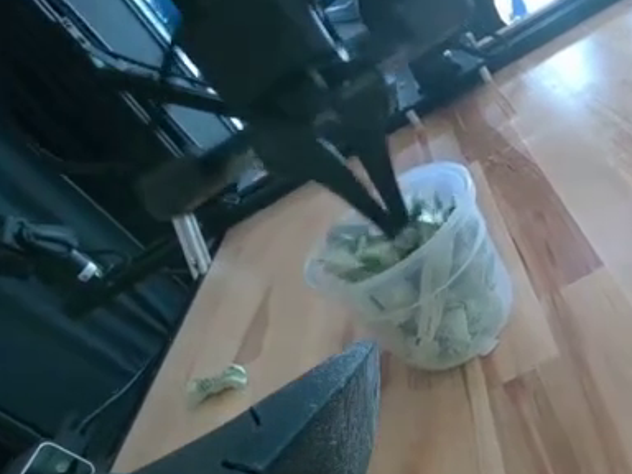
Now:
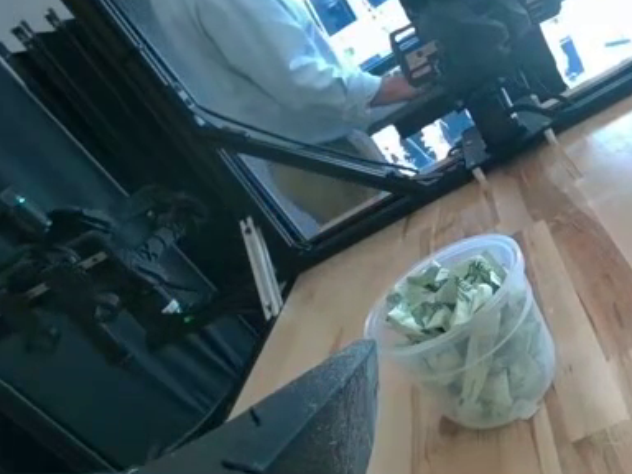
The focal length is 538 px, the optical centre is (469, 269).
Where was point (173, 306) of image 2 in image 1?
[91, 270]
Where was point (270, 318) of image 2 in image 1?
[198, 276]
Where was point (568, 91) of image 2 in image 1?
[504, 28]
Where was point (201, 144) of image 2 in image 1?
[103, 88]
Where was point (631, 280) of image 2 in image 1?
[563, 218]
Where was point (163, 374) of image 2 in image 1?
[98, 343]
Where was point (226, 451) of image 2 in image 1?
on the gripper
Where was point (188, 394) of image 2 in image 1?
[127, 361]
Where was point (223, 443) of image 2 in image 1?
on the gripper
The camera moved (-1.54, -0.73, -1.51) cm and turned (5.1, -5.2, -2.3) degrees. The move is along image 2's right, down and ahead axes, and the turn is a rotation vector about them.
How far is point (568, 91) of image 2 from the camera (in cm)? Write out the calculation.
Match in image 1: (504, 28)
Lens distortion: small
Without the rotation = (504, 28) rotated by (-5.1, 5.2, 2.3) degrees = (560, 84)
Shift in x = 560 - 568 = -8 px, too small to triangulate
Depth ≈ 79.2 cm
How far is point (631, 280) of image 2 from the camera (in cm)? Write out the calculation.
Match in image 1: (563, 218)
Lens distortion: small
Without the rotation = (563, 218) rotated by (-5.1, 5.2, 2.3) degrees = (615, 270)
Shift in x = 615 - 631 = -16 px
Pixels from centre = 615 - 469 = 146 px
Depth = (focal length * move right - pixels from centre * move ahead) / shift = (538 * (-1.54) - 146 * (-1.51)) / (-16) = (-828.52 - (-220.46)) / (-16) = -608.06 / (-16) = 38.0 cm
